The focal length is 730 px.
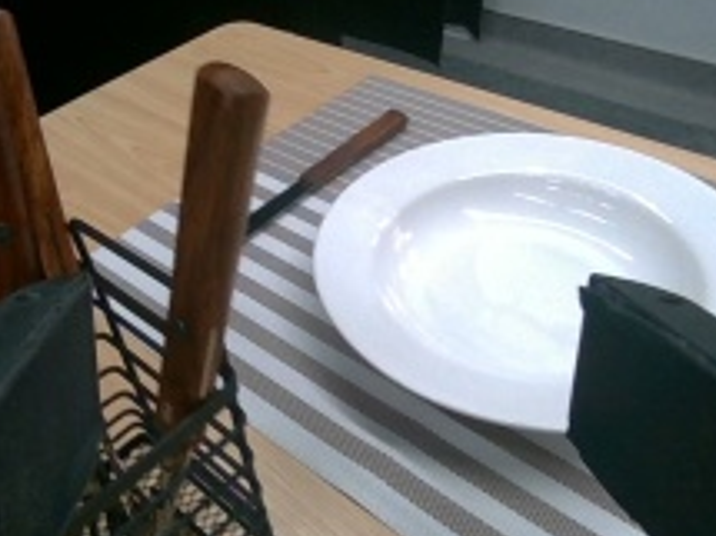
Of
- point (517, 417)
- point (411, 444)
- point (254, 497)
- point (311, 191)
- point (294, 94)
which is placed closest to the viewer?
point (254, 497)

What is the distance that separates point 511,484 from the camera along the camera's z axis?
304 mm

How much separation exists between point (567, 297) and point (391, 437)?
0.393 ft

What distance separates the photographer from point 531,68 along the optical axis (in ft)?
6.383

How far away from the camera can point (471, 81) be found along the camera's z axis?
6.290 feet

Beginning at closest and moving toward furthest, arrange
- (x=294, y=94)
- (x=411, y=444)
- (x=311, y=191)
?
(x=411, y=444) → (x=311, y=191) → (x=294, y=94)

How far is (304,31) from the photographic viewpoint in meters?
1.748

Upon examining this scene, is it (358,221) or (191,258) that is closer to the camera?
(191,258)

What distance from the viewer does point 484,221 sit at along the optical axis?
16.44 inches

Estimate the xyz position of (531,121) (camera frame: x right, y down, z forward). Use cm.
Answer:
(11.7, -10.1, 51.9)

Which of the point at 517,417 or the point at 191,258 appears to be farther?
the point at 517,417

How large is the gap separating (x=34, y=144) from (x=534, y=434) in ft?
0.770

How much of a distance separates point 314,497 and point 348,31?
5.040ft

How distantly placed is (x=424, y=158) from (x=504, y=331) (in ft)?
0.395

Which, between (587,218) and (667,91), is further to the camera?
(667,91)

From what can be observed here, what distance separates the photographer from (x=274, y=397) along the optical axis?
341 mm

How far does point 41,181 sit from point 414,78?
0.417m

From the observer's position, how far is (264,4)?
1660 millimetres

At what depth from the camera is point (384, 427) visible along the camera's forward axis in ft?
1.073

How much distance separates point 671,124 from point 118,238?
1550mm

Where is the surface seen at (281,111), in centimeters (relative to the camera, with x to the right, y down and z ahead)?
(-5.9, -11.8, 54.7)

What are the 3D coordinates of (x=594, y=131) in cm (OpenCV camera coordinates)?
(15.6, -9.2, 50.9)

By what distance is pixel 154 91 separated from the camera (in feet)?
1.918
